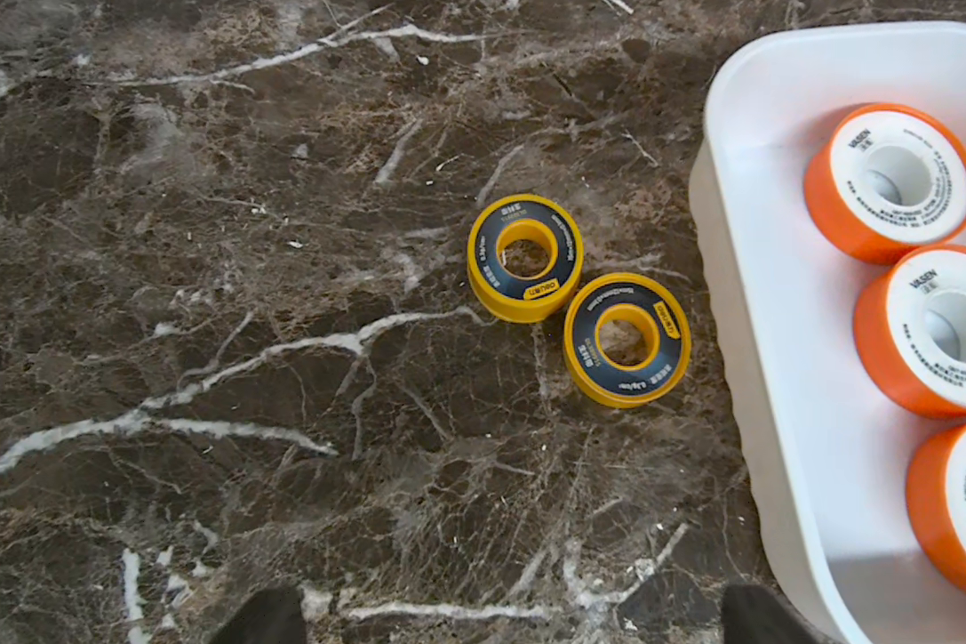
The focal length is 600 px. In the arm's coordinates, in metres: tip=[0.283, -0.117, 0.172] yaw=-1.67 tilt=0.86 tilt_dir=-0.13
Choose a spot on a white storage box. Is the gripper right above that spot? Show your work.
White storage box: at (798, 299)
Spot straight below the gripper: (497, 569)
Error right in the picture ≈ 0.145 m
Error up in the picture ≈ 0.110 m
Picture right, in the arm's axes = (cos(yaw), sin(yaw)) = (cos(-1.67), sin(-1.67)) = (-0.099, -0.995)
Picture up, in the arm's axes = (-sin(yaw), cos(yaw)) = (0.995, -0.099)
Move = error right × picture right + error up × picture up = 0.145 × (-0.099, -0.995) + 0.110 × (0.995, -0.099) = (0.095, -0.155) m
Goal = tip + move = (0.283, -0.117) + (0.095, -0.155) = (0.378, -0.272) m
Distance to move = √(0.095² + (-0.155)²) = 0.182 m
Lined up (within 0.02 m)? 0.182 ≥ 0.02, so no
